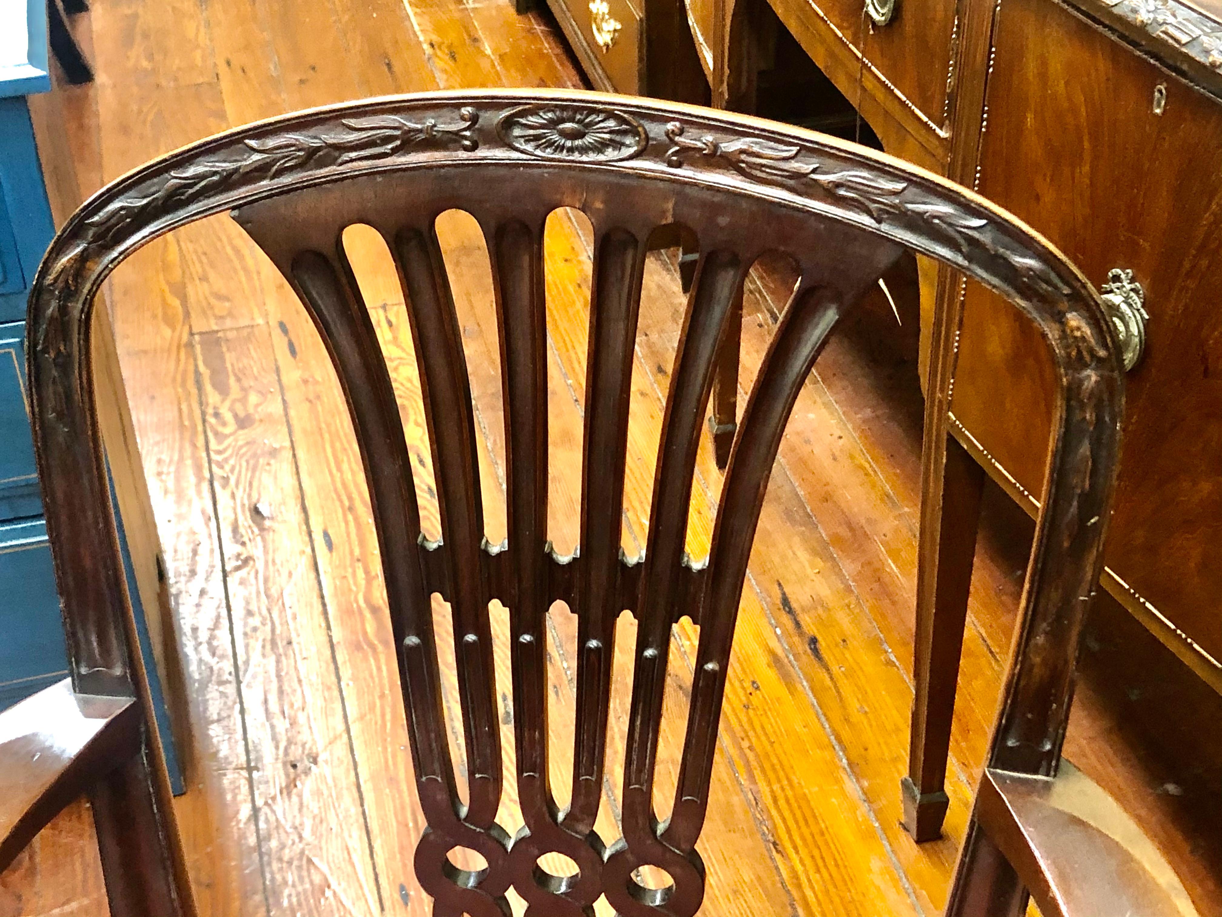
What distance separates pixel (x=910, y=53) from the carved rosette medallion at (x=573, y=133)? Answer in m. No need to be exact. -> 0.58
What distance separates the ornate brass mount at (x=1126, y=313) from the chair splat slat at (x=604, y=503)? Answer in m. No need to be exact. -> 0.42
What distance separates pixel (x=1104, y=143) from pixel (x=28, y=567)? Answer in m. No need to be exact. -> 1.11
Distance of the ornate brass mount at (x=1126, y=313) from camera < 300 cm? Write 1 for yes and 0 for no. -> 1
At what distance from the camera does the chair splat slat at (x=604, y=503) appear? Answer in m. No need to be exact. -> 1.22
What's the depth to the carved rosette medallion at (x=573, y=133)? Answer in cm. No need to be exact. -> 109
